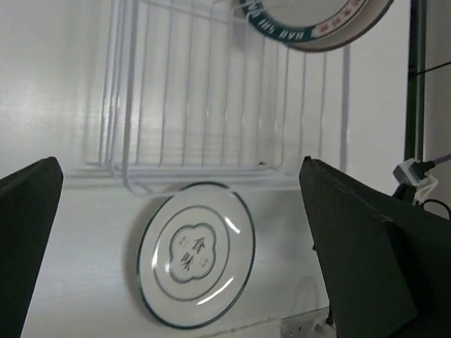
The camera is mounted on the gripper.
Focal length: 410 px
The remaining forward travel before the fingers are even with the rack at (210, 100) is 11 in.
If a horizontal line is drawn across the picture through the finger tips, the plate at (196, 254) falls below it.
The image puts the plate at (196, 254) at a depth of 20 in.
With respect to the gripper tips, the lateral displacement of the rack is 1 in to the right.
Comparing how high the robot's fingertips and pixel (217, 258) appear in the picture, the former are higher.
